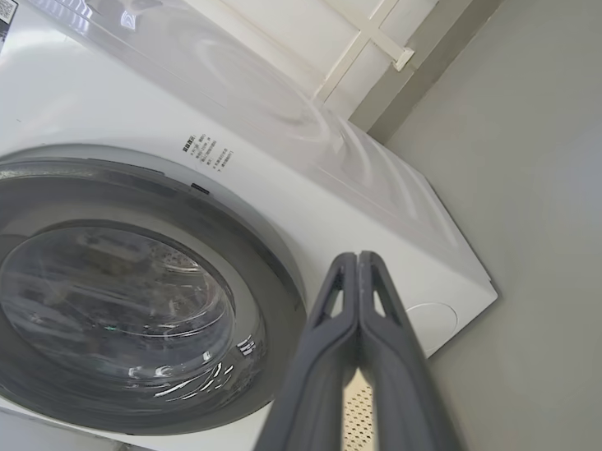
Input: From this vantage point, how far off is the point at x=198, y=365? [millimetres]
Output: 601 millimetres
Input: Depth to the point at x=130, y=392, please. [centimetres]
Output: 62.0 centimetres
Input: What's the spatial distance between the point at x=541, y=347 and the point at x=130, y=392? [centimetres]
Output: 57.0 centimetres
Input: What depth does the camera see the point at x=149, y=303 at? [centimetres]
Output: 57.6 centimetres
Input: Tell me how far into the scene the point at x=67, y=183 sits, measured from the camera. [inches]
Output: 15.6 inches
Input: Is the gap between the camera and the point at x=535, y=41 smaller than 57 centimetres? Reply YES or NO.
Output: NO
